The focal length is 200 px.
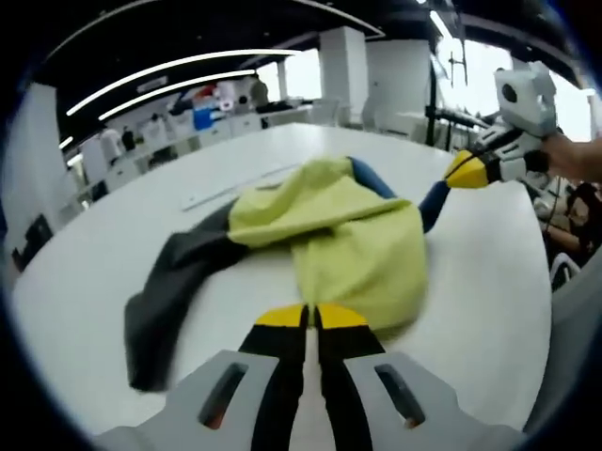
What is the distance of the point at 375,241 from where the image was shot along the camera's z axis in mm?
152

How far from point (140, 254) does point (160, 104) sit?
6.356m

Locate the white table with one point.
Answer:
[85,282]

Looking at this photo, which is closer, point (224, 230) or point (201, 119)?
point (224, 230)

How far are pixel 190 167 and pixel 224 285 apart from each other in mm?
539

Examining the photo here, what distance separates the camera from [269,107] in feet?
7.981

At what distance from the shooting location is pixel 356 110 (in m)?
3.639

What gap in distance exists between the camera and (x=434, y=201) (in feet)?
0.615

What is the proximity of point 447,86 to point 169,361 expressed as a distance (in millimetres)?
1209

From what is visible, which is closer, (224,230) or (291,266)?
(291,266)

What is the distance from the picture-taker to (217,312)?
0.529 ft

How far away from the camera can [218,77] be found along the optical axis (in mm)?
4377

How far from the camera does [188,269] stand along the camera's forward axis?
0.619ft

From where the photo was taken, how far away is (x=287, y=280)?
0.191m

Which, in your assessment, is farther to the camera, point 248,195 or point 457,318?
point 248,195

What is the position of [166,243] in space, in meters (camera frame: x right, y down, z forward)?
(-0.181, 0.029, 0.208)

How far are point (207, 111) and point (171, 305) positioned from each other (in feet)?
7.884

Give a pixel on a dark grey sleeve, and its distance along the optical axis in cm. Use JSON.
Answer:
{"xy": [165, 291], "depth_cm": 15.7}

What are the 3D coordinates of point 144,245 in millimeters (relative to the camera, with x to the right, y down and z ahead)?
(-272, 41, 247)
